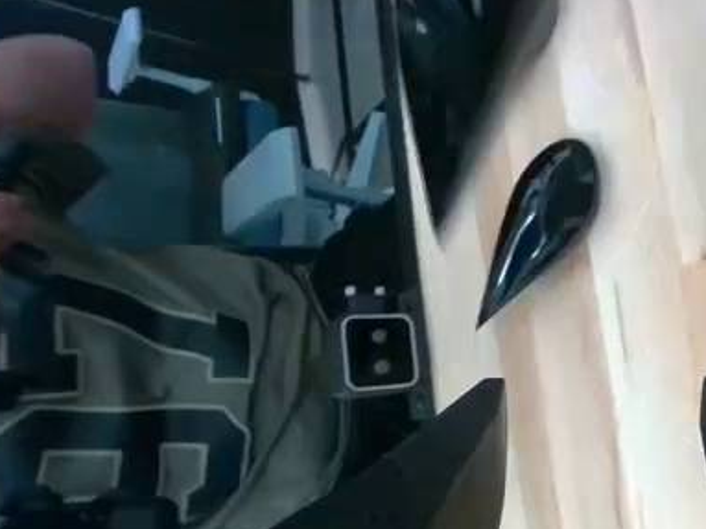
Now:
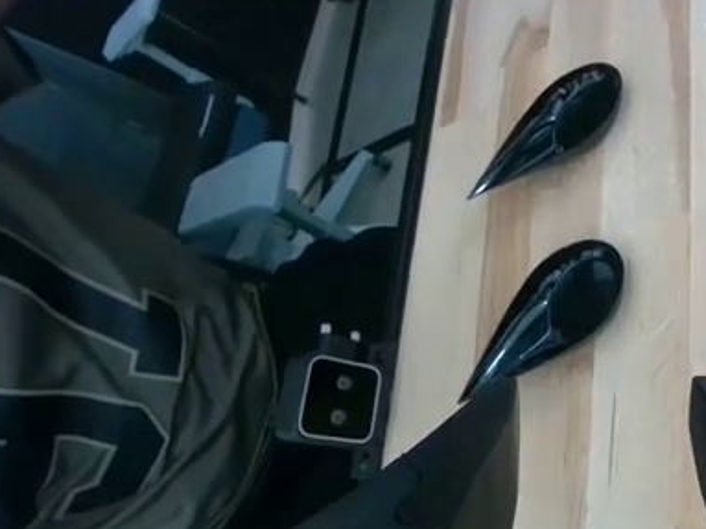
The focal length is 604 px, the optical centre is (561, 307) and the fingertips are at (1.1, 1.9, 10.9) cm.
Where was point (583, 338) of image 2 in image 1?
[575, 235]
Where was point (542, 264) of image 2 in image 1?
[523, 174]
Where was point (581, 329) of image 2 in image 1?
[571, 227]
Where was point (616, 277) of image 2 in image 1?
[592, 173]
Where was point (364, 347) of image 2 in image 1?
[391, 299]
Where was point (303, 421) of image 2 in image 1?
[350, 377]
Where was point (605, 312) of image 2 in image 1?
[590, 205]
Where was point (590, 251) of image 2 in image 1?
[562, 152]
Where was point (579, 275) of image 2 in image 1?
[559, 178]
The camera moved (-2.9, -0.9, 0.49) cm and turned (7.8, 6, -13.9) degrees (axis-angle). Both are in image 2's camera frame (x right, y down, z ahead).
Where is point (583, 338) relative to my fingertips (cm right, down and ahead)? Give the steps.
Match in image 1: (575, 235)
Lens distortion: small
Corrected for the turn = (575, 235) rotated by (-7.8, -6, 13.9) degrees = (519, 315)
Shift in x = 519 - 583 = -64 px
Pixels from centre = 519 - 561 = -42 px
Depth = (focal length * move right - pixels from centre * move ahead) / shift = (604 * (-2.9) - (-42) * 0.49) / (-64) = (-1751.6 - (-20.58)) / (-64) = -1731.02 / (-64) = 27.0 cm
Right of the camera = (x - centre x) * depth / focal length = (583 - 561) * 27.0 / 604 = 1.0 cm
Down from the camera = (y - centre y) * depth / focal length = (338 - 307) * 27.0 / 604 = 1.4 cm
From the fingertips = (right, down, depth) - fingertips = (1.0, 1.4, 27.0) - (1.1, 1.9, 10.9) = (-0.1, -0.5, 16.1) cm
Between the fingers? no
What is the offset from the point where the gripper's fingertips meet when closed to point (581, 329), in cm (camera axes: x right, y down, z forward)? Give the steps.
Match in image 1: (571, 227)
Lens distortion: small
Corrected for the turn = (571, 227) rotated by (-7.8, -6, 13.9) degrees = (517, 306)
Shift in x = 517 - 581 = -64 px
Pixels from centre = 517 - 561 = -44 px
Depth = (focal length * move right - pixels from centre * move ahead) / shift = (604 * (-2.9) - (-44) * 0.49) / (-64) = (-1751.6 - (-21.56)) / (-64) = -1730.04 / (-64) = 27.0 cm
Right of the camera = (x - centre x) * depth / focal length = (581 - 561) * 27.0 / 604 = 0.9 cm
Down from the camera = (y - centre y) * depth / focal length = (329 - 307) * 27.0 / 604 = 1.0 cm
From the fingertips = (right, down, depth) - fingertips = (0.9, 1.0, 27.0) - (1.1, 1.9, 10.9) = (-0.2, -0.9, 16.1) cm
Between the fingers? no
